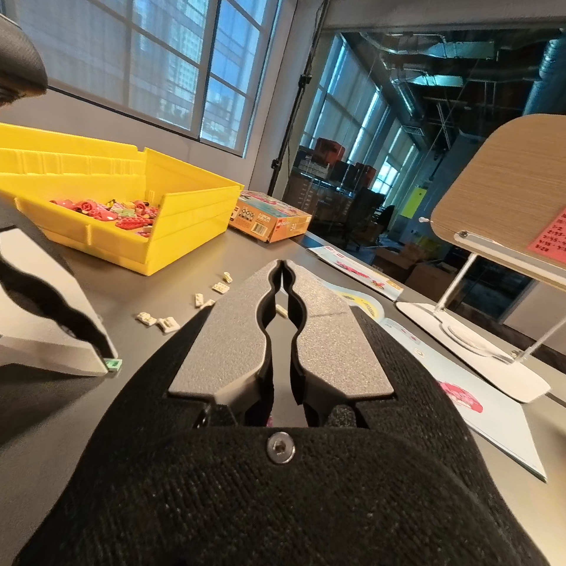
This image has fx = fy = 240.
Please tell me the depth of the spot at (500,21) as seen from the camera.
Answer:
193cm.
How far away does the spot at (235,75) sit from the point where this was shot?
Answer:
288cm.
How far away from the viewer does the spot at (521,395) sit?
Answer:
33cm.
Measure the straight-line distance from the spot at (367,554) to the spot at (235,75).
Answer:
387cm.
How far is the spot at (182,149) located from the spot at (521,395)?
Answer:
337cm.
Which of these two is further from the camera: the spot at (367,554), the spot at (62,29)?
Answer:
The spot at (62,29).
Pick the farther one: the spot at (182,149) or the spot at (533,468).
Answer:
The spot at (182,149).
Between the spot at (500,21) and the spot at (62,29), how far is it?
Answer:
347cm.
